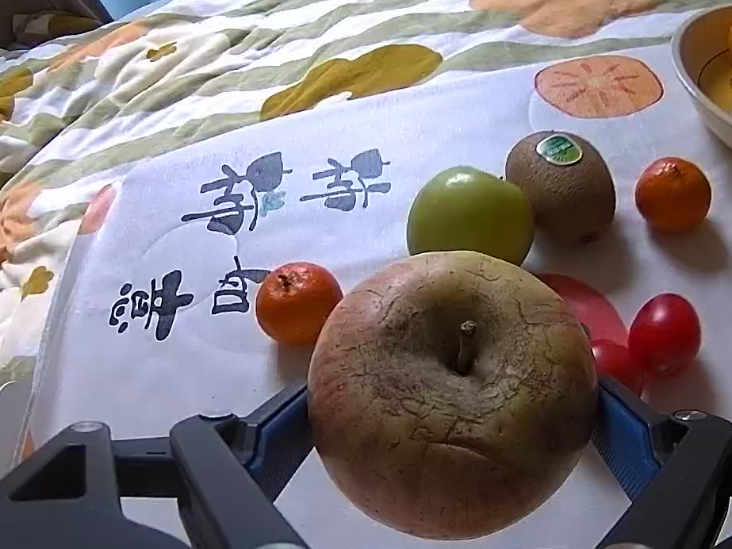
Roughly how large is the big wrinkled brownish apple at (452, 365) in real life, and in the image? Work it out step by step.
Real size ≈ 6.4 cm
Edges: (452, 251), (452, 538)
Size in the image = 538 - 251 = 287 px
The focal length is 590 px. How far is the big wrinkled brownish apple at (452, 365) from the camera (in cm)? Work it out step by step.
Distance from the camera = focal length · real size / size in the image = 590 · 6.4 / 287 = 13.2 cm
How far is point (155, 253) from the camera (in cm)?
31.7
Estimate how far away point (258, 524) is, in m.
0.068
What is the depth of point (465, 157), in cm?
33.1
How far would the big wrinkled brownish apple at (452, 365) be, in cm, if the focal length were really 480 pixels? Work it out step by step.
Distance from the camera = focal length · real size / size in the image = 480 · 6.4 / 287 = 10.7 cm
